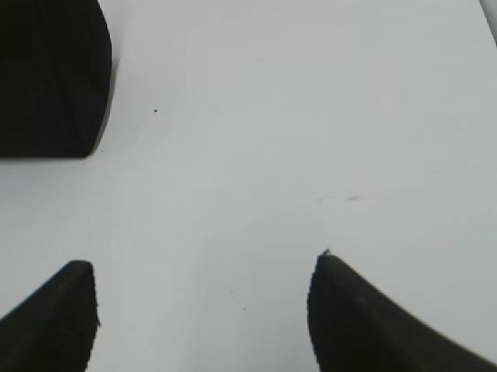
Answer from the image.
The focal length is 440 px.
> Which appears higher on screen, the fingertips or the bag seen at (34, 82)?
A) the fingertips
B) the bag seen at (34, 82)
B
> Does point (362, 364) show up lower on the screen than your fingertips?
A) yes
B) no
A
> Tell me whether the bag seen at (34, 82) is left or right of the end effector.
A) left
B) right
A
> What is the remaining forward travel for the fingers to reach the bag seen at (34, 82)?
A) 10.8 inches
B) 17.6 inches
A
